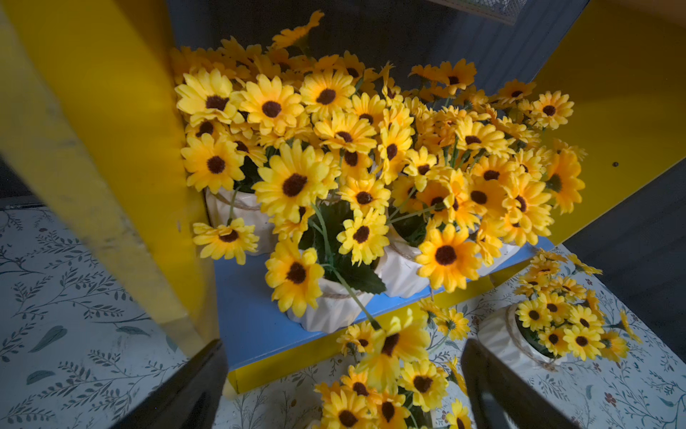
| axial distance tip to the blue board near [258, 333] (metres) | 0.08 |
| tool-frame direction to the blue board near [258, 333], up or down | down |
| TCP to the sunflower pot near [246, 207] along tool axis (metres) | 0.13 |
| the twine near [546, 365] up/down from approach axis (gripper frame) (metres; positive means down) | 0.24 |
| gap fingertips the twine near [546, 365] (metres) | 0.40 |
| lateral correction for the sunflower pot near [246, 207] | left |
